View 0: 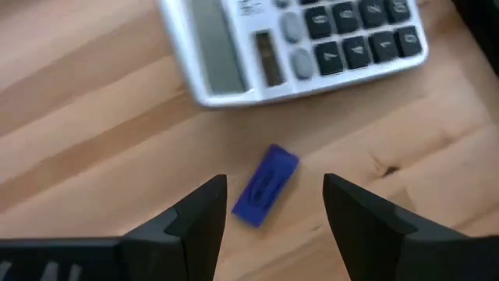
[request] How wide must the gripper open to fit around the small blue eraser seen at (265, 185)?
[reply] 2.0 centimeters
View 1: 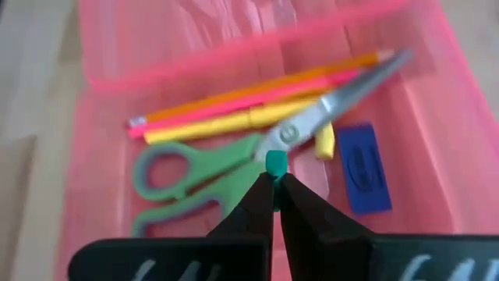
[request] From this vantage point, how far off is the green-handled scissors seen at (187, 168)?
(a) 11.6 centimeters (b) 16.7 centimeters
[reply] b
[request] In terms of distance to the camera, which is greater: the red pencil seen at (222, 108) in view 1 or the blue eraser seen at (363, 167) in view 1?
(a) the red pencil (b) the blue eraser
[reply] a
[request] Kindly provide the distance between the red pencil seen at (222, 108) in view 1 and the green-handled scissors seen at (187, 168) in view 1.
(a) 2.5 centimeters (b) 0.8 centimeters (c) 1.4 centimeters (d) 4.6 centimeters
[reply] d
